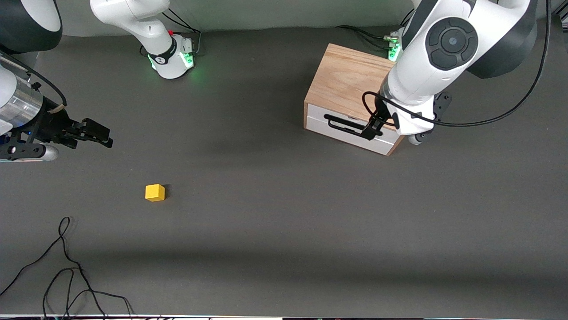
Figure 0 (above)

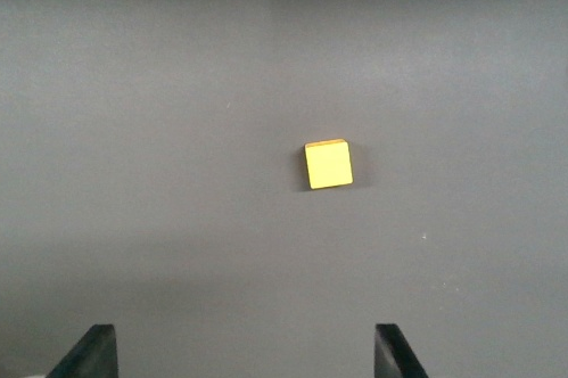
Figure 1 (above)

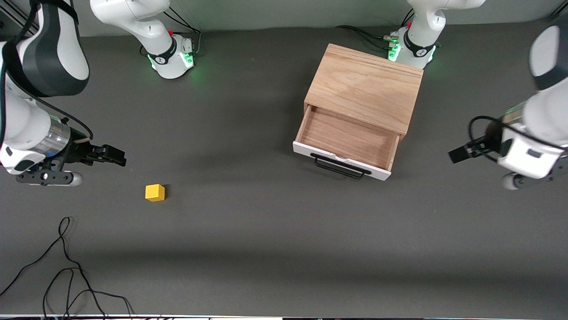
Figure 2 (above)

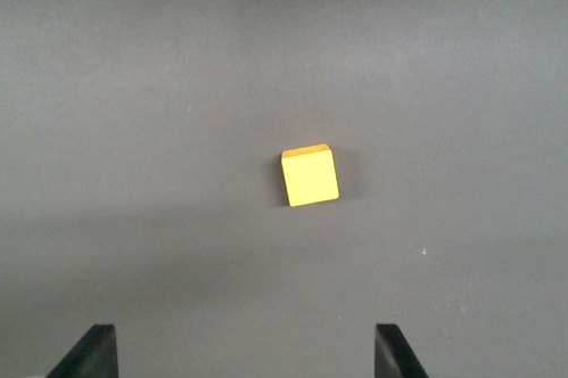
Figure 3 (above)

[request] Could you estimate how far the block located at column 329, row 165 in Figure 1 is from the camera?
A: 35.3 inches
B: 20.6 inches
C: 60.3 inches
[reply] B
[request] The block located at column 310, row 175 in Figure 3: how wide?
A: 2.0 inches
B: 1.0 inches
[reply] A
